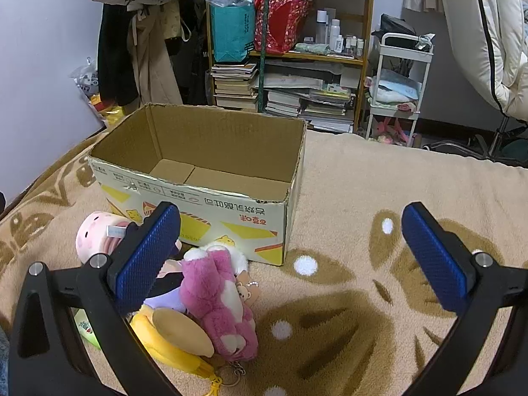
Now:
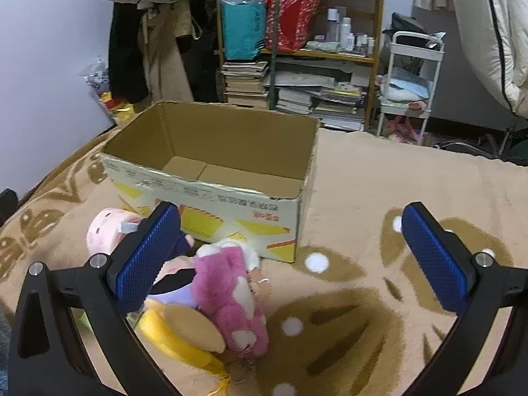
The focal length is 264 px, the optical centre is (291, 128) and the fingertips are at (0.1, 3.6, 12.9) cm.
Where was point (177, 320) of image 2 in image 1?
[165, 325]
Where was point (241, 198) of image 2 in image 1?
[228, 201]
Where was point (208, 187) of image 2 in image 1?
[195, 190]
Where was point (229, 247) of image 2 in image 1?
[217, 251]
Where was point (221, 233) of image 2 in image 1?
[209, 236]
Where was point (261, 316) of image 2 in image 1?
[250, 319]
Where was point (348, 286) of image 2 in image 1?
[337, 289]
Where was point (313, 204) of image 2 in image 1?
[301, 207]
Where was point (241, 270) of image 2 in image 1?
[229, 274]
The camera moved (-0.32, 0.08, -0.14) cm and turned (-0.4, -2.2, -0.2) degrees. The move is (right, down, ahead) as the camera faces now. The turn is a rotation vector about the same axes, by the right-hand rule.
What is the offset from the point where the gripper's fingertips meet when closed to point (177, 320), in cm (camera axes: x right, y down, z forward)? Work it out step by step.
Same point in image 1: (165, 325)
Lens distortion: too large to triangulate
Depth ≈ 12.6 cm
Right of the camera ≈ -7.4 cm
Down from the camera ≈ 12.6 cm
From the fingertips = (right, down, depth) − fingertips = (-7.4, 12.6, 12.6) − (0.1, 3.6, 12.9) = (-7.5, 9.0, -0.3) cm
Between the fingers? no
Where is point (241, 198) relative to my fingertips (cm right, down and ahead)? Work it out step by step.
Same point in image 1: (228, 201)
Lens distortion: small
With the camera's turn undone = (228, 201) rotated by (0.4, 2.2, 0.2) degrees = (238, 198)
Parallax in x = 238 − 241 = -3 px, too small to triangulate
Depth ≈ 22.5 cm
Right of the camera ≈ -4.4 cm
Down from the camera ≈ 6.2 cm
From the fingertips = (right, down, depth) − fingertips = (-4.4, 6.2, 22.5) − (0.1, 3.6, 12.9) = (-4.5, 2.6, 9.6) cm
Between the fingers? no
